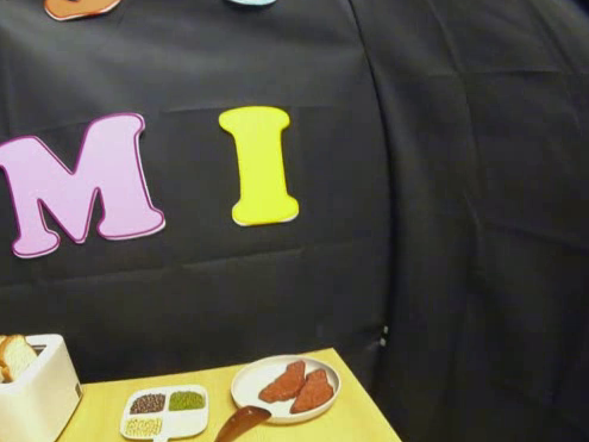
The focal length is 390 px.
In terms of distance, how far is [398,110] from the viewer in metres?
1.002

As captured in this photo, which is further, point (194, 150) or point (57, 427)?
point (194, 150)

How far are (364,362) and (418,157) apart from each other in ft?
2.198

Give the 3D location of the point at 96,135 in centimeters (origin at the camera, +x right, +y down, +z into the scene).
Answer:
(-41.5, -23.4, 76.0)

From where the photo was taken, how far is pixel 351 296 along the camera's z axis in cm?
103.5

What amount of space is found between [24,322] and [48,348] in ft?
0.747

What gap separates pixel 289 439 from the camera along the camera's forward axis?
1.737 ft

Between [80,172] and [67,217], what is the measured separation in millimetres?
121

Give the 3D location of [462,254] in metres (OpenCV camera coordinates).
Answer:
(0.433, 0.066, 0.901)

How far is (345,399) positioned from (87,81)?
3.048 ft

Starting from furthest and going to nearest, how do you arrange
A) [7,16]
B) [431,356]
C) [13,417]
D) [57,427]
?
[431,356], [7,16], [57,427], [13,417]

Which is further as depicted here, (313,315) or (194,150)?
(313,315)

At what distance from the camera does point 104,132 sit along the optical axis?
766 mm

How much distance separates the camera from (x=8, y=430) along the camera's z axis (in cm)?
41.5

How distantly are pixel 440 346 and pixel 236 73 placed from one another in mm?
920

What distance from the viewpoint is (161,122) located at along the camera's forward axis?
81.8 cm

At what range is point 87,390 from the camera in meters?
0.658

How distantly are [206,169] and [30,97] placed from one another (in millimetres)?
458

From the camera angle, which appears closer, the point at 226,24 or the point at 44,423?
the point at 44,423

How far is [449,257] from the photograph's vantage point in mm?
933

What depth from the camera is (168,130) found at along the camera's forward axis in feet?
2.705

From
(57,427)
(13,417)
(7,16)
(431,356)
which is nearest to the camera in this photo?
(13,417)

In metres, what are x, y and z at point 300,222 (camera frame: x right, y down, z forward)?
(0.015, 0.003, 0.958)
